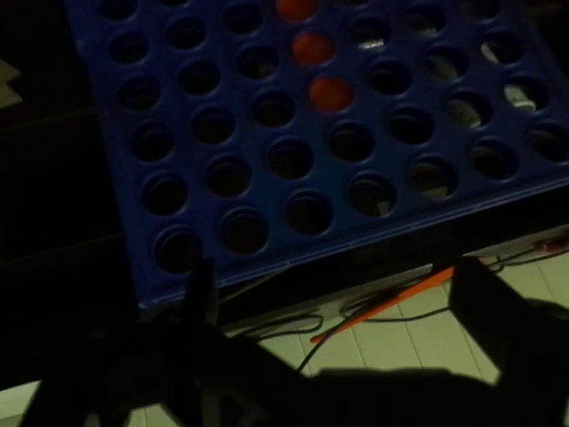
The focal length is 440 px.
nearer to lens (the gameboard at 313,126 / pixel 258,348) - pixel 258,348
sensor-to-orange chip at 331,94 distance - 25.6 centimetres
farther object (pixel 220,276 | pixel 384,301) - pixel 384,301
pixel 393,45 distance from lens - 26.5 centimetres
pixel 568,124 camera depth - 25.4 centimetres
viewer distance to pixel 244,58 - 26.1 centimetres
